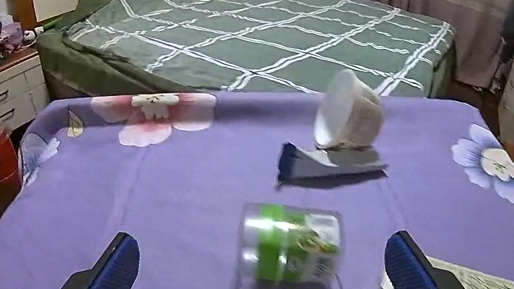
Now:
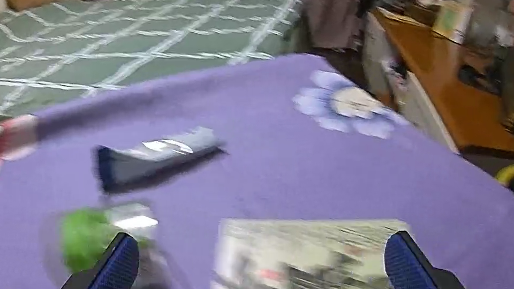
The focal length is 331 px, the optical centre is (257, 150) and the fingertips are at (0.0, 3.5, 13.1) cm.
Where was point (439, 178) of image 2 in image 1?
out of view
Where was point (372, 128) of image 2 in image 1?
[507, 191]
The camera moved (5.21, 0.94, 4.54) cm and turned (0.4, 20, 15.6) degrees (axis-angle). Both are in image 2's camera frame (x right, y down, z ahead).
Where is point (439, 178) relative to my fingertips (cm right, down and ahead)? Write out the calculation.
In image 1: out of view, so can't triangulate
Depth by eye ≈ 27.6 cm
Right of the camera ≈ 17.1 cm
Down from the camera ≈ 2.6 cm
Offset = (right, down, depth) − fingertips = (17.1, 2.6, 27.6) − (0.0, 3.5, 13.1) = (17.1, -0.9, 14.5) cm
Between the fingers? no
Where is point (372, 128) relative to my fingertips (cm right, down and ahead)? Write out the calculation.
In image 1: (507, 191)
Lens distortion: too large to triangulate
Depth by eye ≈ 34.5 cm
Right of the camera ≈ 12.6 cm
Down from the camera ≈ -2.4 cm
Offset = (right, down, depth) − fingertips = (12.6, -2.4, 34.5) − (0.0, 3.5, 13.1) = (12.6, -5.9, 21.4) cm
Between the fingers? no
